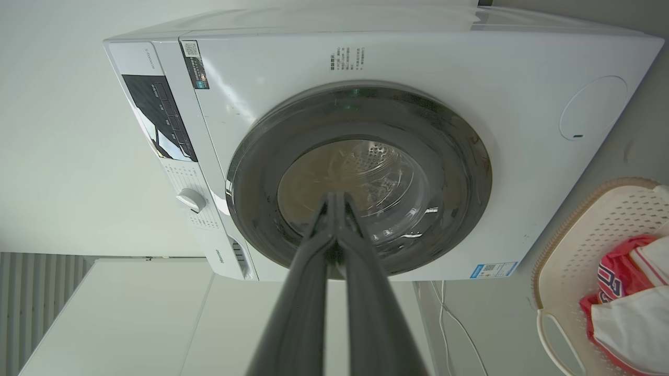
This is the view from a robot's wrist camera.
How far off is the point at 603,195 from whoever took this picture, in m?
roughly 0.345m
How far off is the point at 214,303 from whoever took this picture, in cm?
roughly 139.0cm
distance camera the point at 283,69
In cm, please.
roughly 36.7cm
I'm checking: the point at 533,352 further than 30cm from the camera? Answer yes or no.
yes
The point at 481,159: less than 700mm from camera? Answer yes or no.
yes
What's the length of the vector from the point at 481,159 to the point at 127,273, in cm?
roughly 198.3cm
